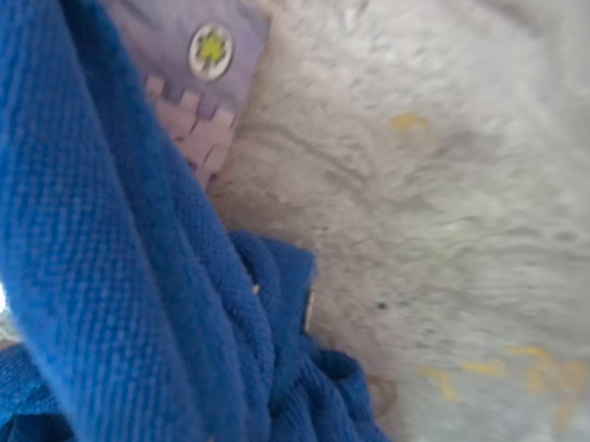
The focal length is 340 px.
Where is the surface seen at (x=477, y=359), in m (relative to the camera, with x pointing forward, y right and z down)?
(0.098, 0.045, 0.033)

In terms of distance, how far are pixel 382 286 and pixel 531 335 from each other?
36mm

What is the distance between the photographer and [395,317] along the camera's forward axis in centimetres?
9.8

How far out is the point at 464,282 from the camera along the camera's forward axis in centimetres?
9.7

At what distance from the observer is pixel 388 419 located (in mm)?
99

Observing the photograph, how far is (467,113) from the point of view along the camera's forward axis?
96 mm

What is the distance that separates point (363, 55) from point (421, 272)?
55 millimetres

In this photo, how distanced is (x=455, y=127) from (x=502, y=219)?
24 mm

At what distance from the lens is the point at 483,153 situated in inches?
3.80

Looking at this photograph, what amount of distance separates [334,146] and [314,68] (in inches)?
0.79

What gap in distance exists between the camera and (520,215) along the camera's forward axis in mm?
96

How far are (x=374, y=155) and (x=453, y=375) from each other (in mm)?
57

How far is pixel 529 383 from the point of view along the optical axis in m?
0.098

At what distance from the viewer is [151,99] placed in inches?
3.50

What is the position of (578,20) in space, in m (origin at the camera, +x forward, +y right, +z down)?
(0.095, 0.063, -0.042)

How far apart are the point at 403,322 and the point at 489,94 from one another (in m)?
0.057

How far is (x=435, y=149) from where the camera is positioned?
97 mm

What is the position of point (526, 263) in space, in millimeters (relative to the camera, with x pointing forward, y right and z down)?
(97, 55, 10)
